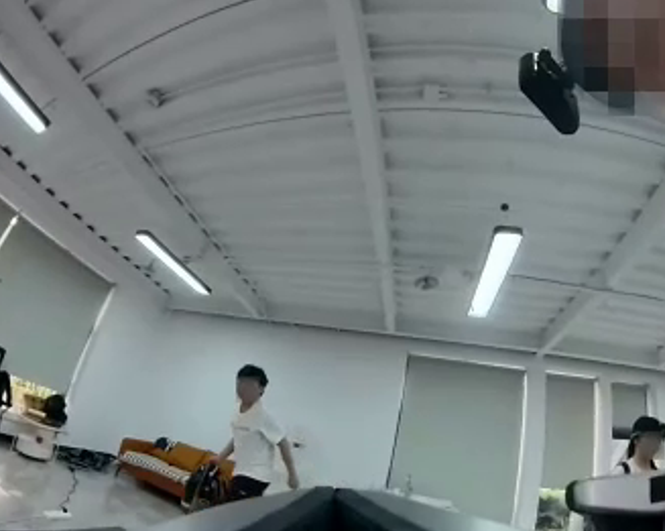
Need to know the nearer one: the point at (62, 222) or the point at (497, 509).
point at (497, 509)
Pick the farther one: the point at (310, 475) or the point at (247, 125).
point at (310, 475)
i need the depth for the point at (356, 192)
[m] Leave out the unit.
2.34
